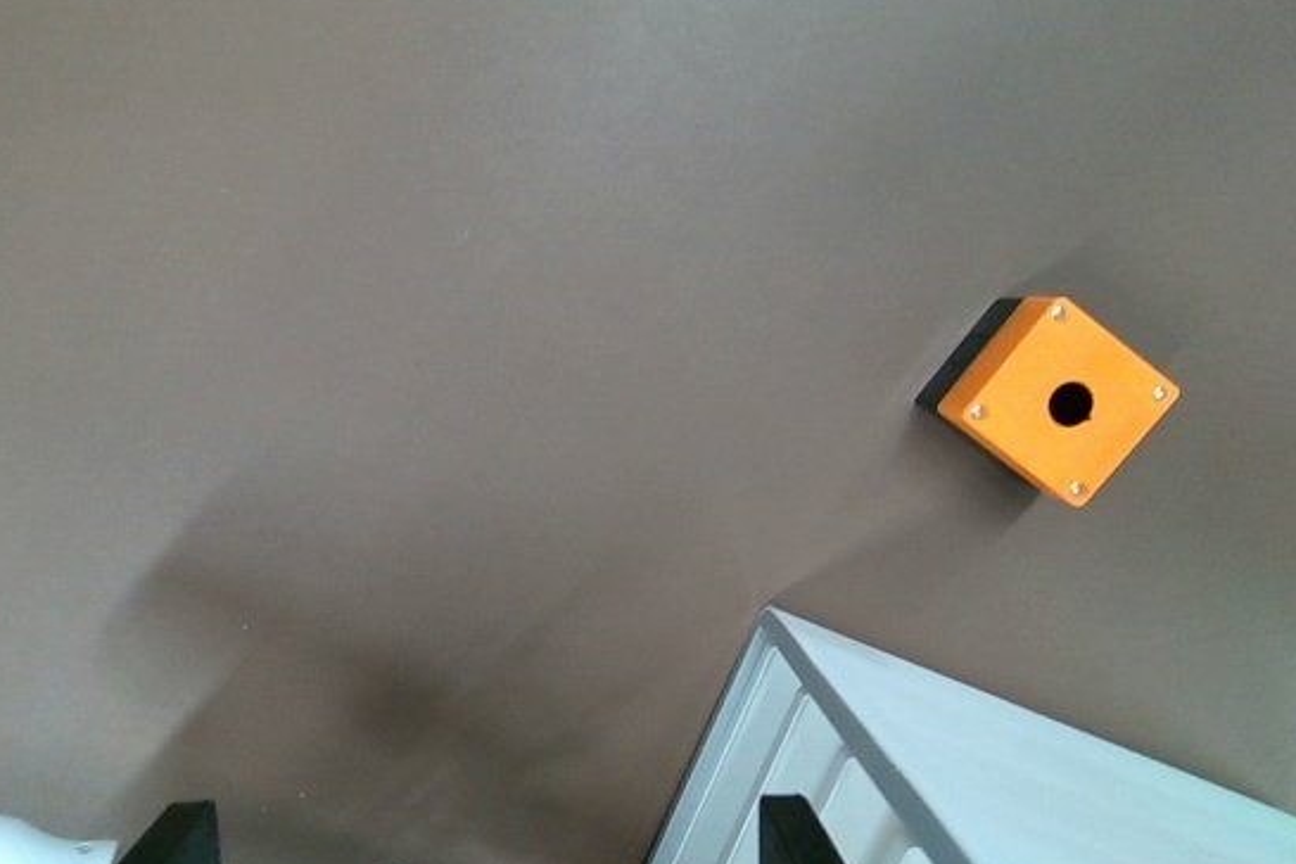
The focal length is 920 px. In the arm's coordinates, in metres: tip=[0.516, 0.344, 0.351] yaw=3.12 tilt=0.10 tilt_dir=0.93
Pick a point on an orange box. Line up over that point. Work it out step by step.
Orange box: at (1043, 383)
Going straight down, the gripper lands at: (559, 463)
Error right in the picture ≈ 0.233 m
Error up in the picture ≈ 0.048 m
Picture right, in the arm's axes = (cos(yaw), sin(yaw)) = (cos(3.12), sin(3.12)) = (-1.000, 0.022)
Picture up, in the arm's axes = (-sin(yaw), cos(yaw)) = (-0.022, -1.000)
Move = error right * picture right + error up * picture up = 0.233 * (-1.000, 0.022) + 0.048 * (-0.022, -1.000) = (-0.234, -0.043) m
Goal = tip + move = (0.516, 0.344) + (-0.234, -0.043) = (0.282, 0.301) m
Length of the move = sqrt((-0.234)^2 + (-0.043)^2) = 0.238 m
Already lined up (within 0.02 m)? 0.238 >= 0.02, so no
